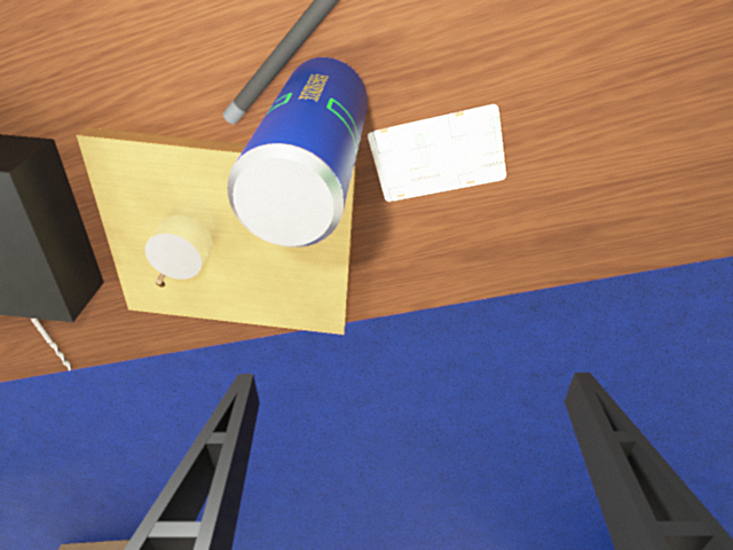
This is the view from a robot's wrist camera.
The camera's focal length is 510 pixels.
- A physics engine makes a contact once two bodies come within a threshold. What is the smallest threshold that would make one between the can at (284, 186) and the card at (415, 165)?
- 0.4 in
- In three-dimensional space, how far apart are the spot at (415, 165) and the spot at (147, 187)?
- 7.6 in
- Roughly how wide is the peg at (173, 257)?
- 1.6 in
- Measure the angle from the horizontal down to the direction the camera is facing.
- 51°
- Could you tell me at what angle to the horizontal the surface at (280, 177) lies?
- 0°
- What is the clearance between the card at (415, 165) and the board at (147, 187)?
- 0.4 in
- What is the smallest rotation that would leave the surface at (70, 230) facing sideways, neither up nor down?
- 0°
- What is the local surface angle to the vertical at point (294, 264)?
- 90°
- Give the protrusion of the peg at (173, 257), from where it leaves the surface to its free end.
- 1.0 in
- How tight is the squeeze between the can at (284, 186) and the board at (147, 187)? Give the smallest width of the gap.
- 0.5 in
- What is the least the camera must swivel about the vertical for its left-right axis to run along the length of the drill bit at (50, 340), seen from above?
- 83°
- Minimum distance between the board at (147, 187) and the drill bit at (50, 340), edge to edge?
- 4.3 in
